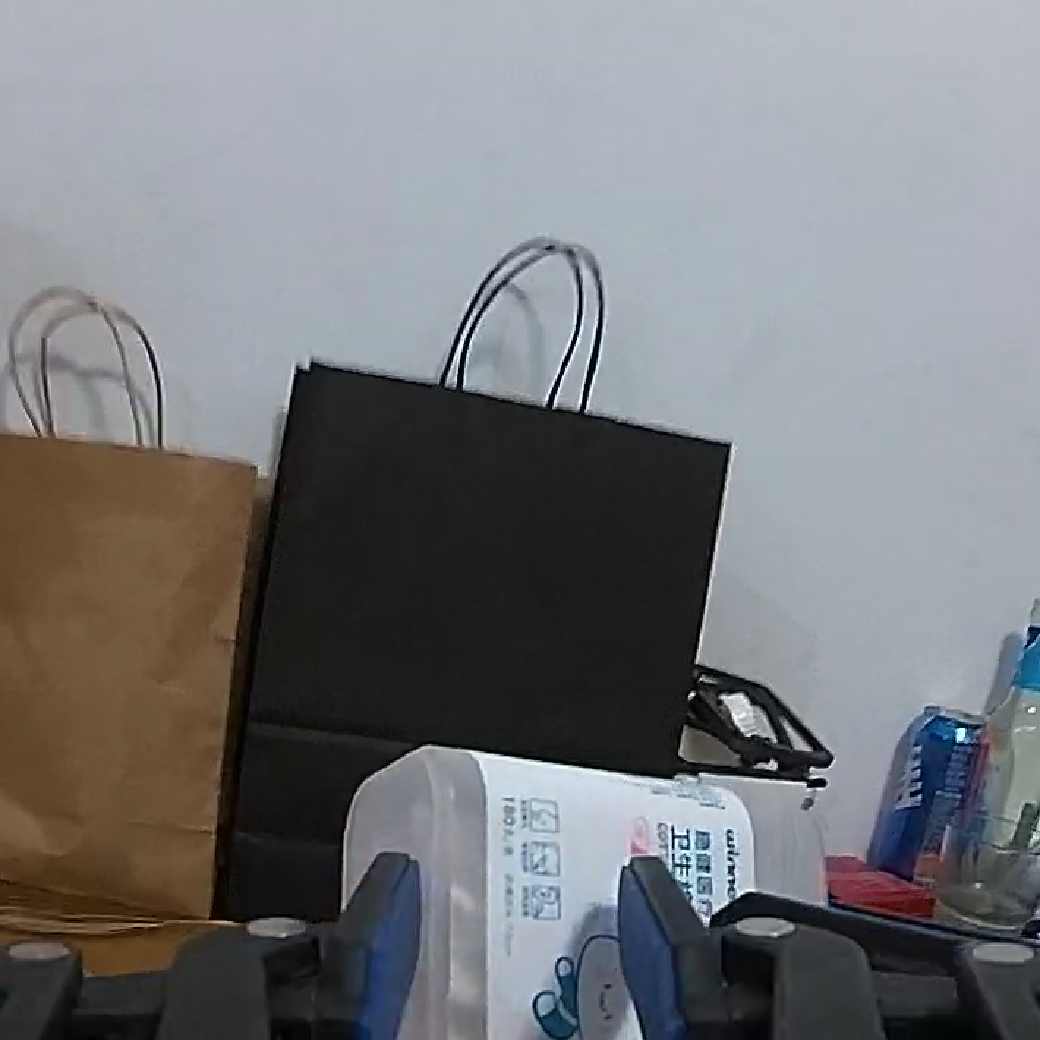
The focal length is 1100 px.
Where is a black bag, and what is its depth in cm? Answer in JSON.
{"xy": [478, 570], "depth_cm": 59.8}
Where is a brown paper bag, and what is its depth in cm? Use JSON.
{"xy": [79, 583], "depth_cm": 58.7}
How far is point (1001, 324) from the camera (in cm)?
77.9
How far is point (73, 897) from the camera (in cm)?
57.8
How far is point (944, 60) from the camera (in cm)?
73.3
